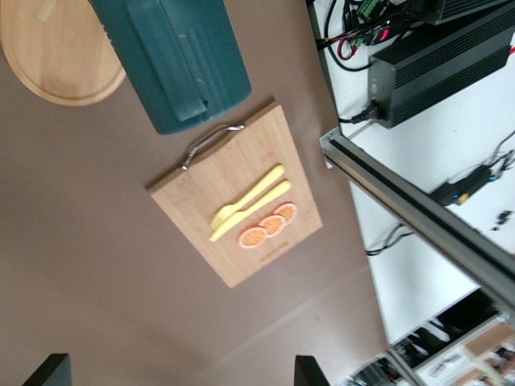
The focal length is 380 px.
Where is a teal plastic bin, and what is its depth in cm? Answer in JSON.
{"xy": [175, 54], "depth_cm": 21.3}
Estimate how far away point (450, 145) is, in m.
0.842
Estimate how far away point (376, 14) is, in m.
0.540
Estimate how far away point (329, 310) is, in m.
1.118
